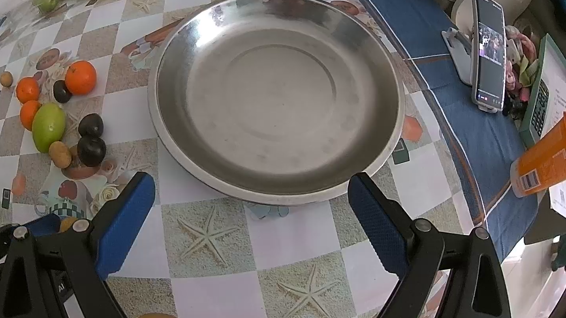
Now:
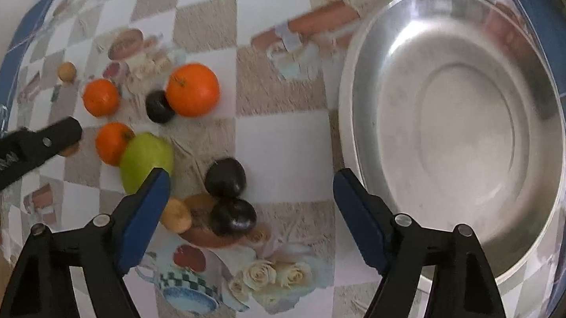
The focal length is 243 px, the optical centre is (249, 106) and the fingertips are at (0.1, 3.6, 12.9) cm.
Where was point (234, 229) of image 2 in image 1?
[89, 153]
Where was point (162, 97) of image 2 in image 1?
[63, 84]
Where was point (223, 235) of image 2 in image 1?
[87, 167]
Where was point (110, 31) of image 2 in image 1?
[39, 51]
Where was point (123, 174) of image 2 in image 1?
[34, 136]
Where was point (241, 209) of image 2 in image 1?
[95, 141]
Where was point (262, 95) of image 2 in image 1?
[121, 80]
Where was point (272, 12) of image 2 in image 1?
[137, 31]
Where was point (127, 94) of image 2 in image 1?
[45, 90]
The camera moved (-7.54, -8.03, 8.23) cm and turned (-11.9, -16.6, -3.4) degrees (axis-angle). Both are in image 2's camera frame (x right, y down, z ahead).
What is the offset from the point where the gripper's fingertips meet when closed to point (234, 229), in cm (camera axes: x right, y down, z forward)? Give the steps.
Same point in image 1: (89, 153)
Lens distortion: noticeable, but triangulation still works here
Corrected for the turn = (89, 153) rotated by (11.9, 16.6, 3.4) degrees = (177, 93)
Parallax in y = 93 - 229 = -136 px
Pixels from centre = 93 - 106 = -13 px
Depth = (focal length × move down - pixels from centre × move ahead) / parallax = (243 × (-8.03) - (-13) × 8.23) / (-136) = (-1951.29 - (-106.99)) / (-136) = -1844.3 / (-136) = 13.6 cm
Right of the camera ≈ -0.9 cm
Down from the camera ≈ 7.6 cm
From the fingertips = (right, down, depth) - fingertips = (-0.9, 7.6, 13.6) - (0.1, 3.6, 12.9) = (-1.0, 4.0, 0.7) cm
Between the fingers? no
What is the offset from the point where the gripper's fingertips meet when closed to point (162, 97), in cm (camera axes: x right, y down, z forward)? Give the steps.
Same point in image 1: (63, 84)
Lens distortion: too large to triangulate
Depth by eye ≈ 17.7 cm
Right of the camera ≈ -6.6 cm
Down from the camera ≈ -0.7 cm
From the fingertips = (right, down, depth) - fingertips = (-6.6, -0.7, 17.7) - (0.1, 3.6, 12.9) = (-6.7, -4.3, 4.8) cm
Between the fingers? no
